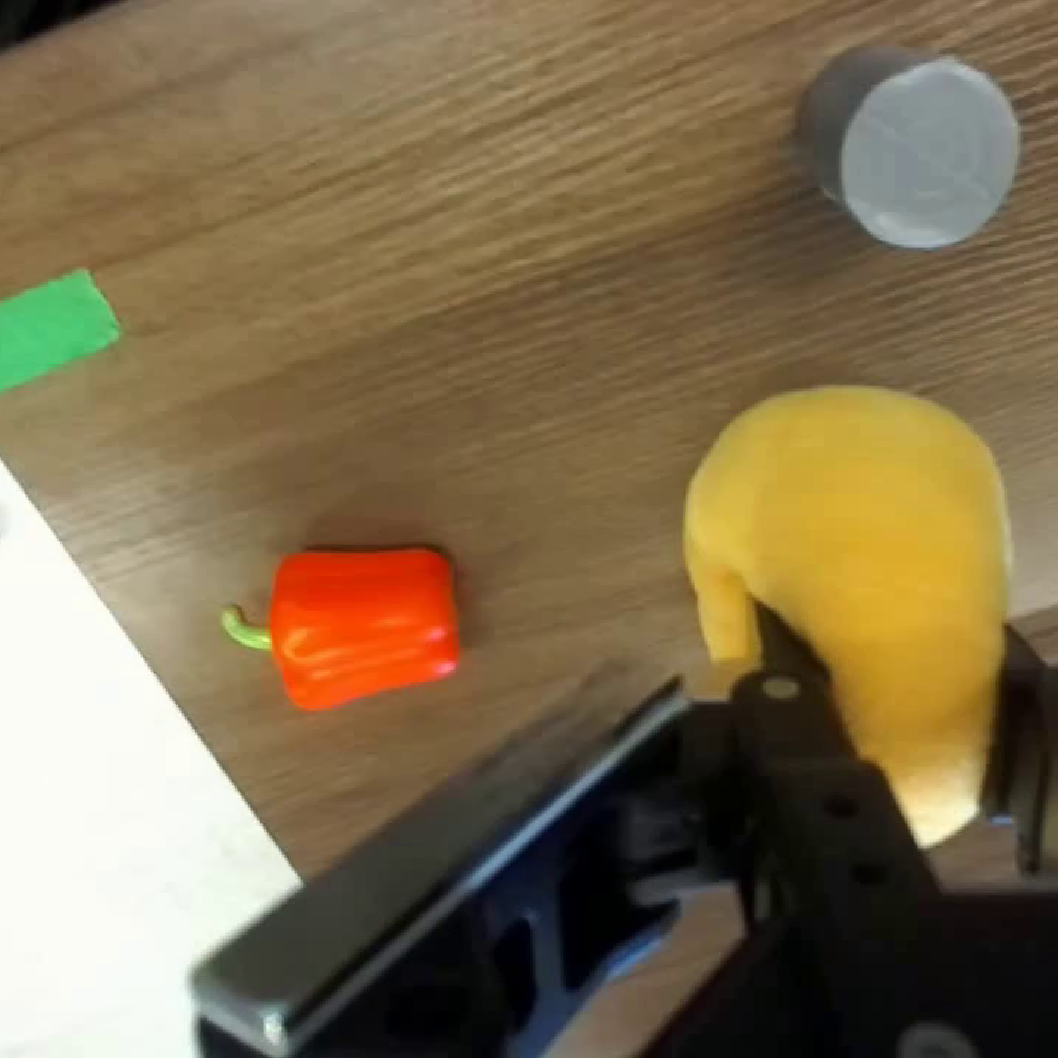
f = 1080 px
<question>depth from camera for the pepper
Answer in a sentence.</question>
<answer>Looking through the camera, the pepper is about 35.3 cm away.</answer>
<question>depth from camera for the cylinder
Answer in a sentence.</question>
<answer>Looking through the camera, the cylinder is about 24.9 cm away.</answer>
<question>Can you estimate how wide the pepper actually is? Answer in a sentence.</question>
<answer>A grasp on the pepper requires a jaw opening of about 5.2 cm.</answer>
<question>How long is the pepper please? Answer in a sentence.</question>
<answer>Along its longest axis, the pepper measures 7.7 cm.</answer>
